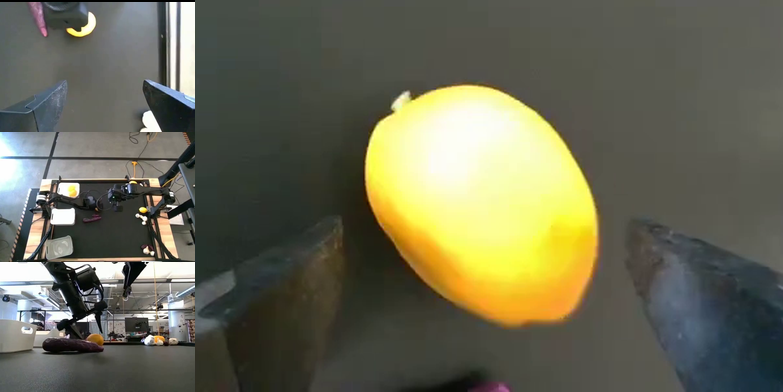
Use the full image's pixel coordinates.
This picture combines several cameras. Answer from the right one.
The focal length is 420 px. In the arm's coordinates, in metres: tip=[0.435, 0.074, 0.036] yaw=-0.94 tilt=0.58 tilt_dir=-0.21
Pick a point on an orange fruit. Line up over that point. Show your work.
Orange fruit: pixel (480, 202)
Spot straight below the gripper: (489, 235)
Gap right in the picture ≈ -0.007 m
Gap up in the picture ≈ 0.009 m
Picture right, in the arm's axes = (cos(yaw), sin(yaw)) = (cos(-0.94), sin(-0.94)) = (0.590, -0.808)
Picture up, in the arm's axes = (-sin(yaw), cos(yaw)) = (0.808, 0.590)
Move = gap right × picture right + gap up × picture up = -0.007 × (0.590, -0.808) + 0.009 × (0.808, 0.590) = (0.003, 0.011) m
Target = tip + move = (0.435, 0.074) + (0.003, 0.011) = (0.438, 0.085) m
Distance to move = √(0.003² + 0.011²) = 0.011 m
Lined up already (within 0.02 m)? 0.011 < 0.02, so yes
